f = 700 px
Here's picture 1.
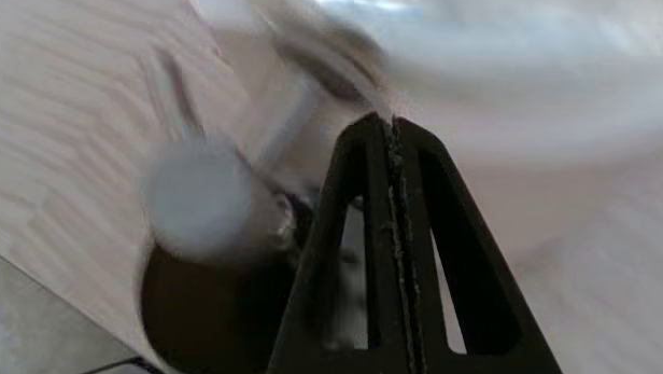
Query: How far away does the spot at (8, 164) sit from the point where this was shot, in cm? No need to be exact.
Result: 44 centimeters
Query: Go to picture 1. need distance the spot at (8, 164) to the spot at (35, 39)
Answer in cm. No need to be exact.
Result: 9 centimeters
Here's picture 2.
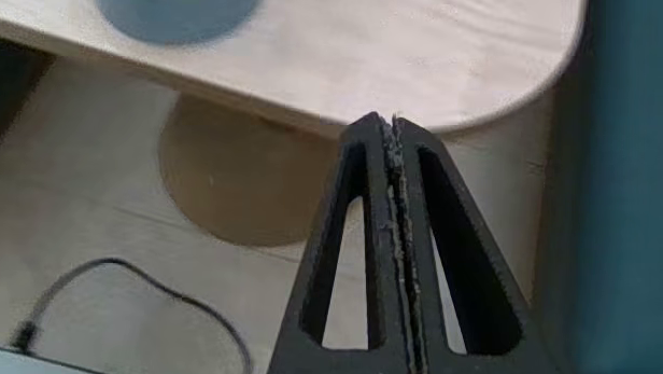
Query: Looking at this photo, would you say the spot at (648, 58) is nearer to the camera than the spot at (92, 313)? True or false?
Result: true
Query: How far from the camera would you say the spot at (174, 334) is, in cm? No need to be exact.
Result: 104 centimeters
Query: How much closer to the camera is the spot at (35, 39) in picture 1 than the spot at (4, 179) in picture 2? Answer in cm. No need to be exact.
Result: 69 centimeters
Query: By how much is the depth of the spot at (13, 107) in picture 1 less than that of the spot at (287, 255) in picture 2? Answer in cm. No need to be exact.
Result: 66 centimeters
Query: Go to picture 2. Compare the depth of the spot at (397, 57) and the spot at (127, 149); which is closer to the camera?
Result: the spot at (397, 57)
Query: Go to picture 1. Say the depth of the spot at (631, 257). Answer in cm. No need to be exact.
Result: 38 centimeters
